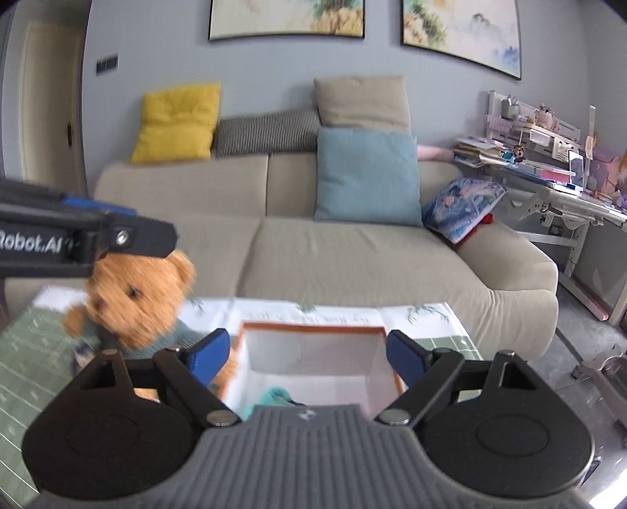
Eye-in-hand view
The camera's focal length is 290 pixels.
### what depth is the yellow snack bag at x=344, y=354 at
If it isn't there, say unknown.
unknown

### Locate the beige sofa with one point. If it isn't there, say unknown.
x=353, y=255

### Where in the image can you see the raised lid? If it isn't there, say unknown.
unknown

